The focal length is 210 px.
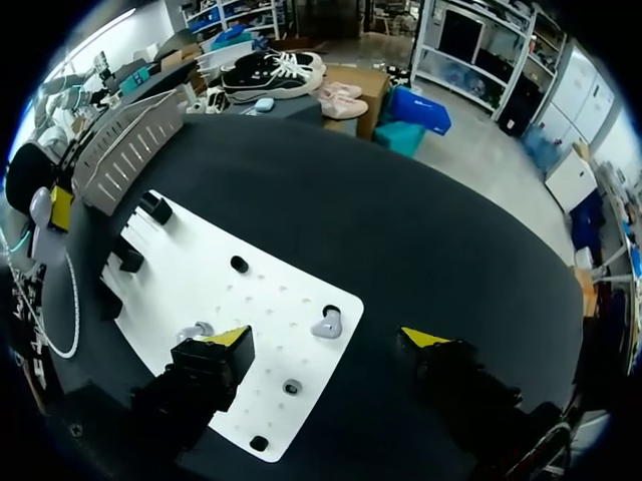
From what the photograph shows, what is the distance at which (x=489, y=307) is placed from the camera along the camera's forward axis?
15.0cm

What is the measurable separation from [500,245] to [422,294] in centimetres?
12.0

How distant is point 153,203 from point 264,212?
12.8 centimetres

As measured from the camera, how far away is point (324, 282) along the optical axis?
6.15 inches

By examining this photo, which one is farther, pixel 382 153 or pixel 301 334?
pixel 382 153

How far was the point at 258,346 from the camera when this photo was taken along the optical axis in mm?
138

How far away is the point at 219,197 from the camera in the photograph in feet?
0.656

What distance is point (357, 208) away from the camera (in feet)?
0.622

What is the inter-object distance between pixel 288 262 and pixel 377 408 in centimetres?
13.8

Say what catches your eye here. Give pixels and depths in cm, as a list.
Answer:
- tiny earbud [326, 323]: 11.4 cm

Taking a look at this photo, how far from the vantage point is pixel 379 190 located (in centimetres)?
19.8

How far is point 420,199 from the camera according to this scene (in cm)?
19.4

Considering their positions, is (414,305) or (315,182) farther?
(315,182)

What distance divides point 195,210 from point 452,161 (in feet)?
5.319

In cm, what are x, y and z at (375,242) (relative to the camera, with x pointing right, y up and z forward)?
(4.3, 0.8, 17.6)

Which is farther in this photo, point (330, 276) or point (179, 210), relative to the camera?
point (179, 210)

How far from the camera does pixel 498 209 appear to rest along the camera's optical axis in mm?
192

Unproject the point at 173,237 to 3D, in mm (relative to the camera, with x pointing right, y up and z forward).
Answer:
(-155, 14, 174)
